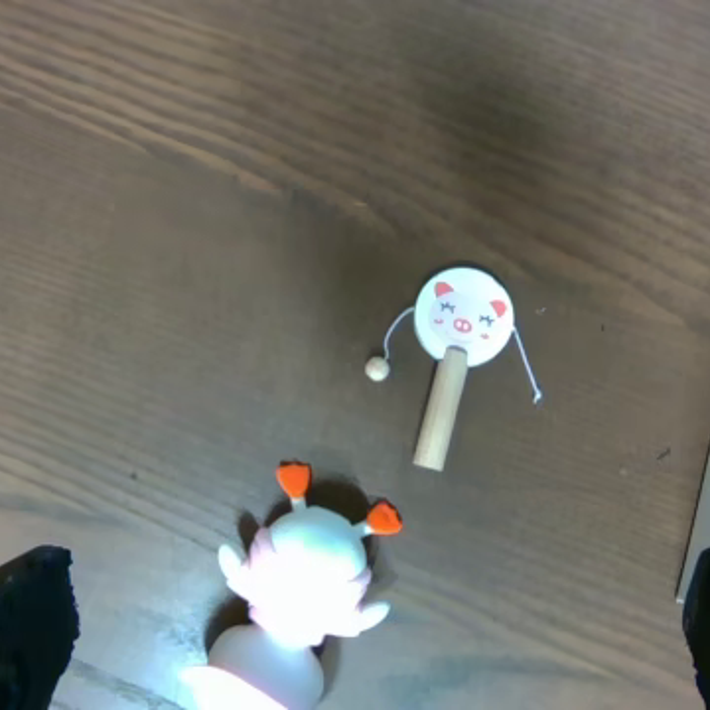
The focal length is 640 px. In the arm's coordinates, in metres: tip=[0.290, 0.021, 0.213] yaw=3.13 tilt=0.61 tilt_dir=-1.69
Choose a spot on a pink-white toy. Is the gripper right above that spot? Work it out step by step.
Pink-white toy: at (302, 572)
Where the gripper would land: (336, 494)
Offset right in the image ≈ -0.014 m
Offset up in the image ≈ -0.030 m
Image right, in the arm's axes = (cos(yaw), sin(yaw)) = (cos(3.13), sin(3.13)) = (-1.000, 0.012)
Image up, in the arm's axes = (-sin(yaw), cos(yaw)) = (-0.012, -1.000)
Move = offset right · image right + offset up · image up = -0.014 · (-1.000, 0.012) + (-0.030) · (-0.012, -1.000) = (0.014, 0.030) m
Goal = tip + move = (0.290, 0.021) + (0.014, 0.030) = (0.304, 0.051) m
Length of the move = √(0.014² + 0.030²) = 0.033 m
Lined up (within 0.02 m)? 0.033 ≥ 0.02, so no
